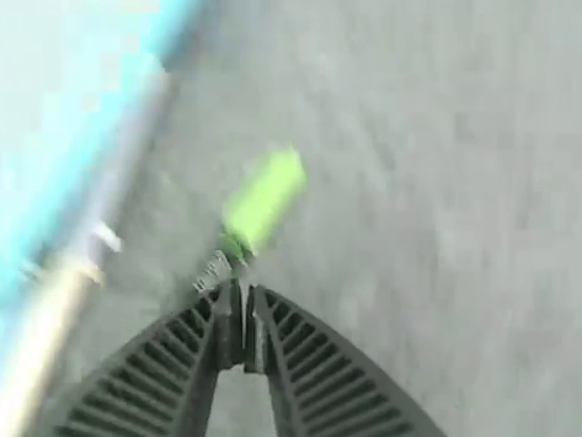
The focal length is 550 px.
(1) Can you measure the surface at (565,379) to the surface at (479,331), in inches? Leave out the unit.
Solution: 1.8
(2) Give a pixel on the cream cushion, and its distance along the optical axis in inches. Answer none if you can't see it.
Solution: none
(3) Point to a green marker, then give the depth in inches. Answer none if you can't see it.
Solution: (265,198), 7.8 inches
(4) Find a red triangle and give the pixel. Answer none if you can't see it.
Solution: none
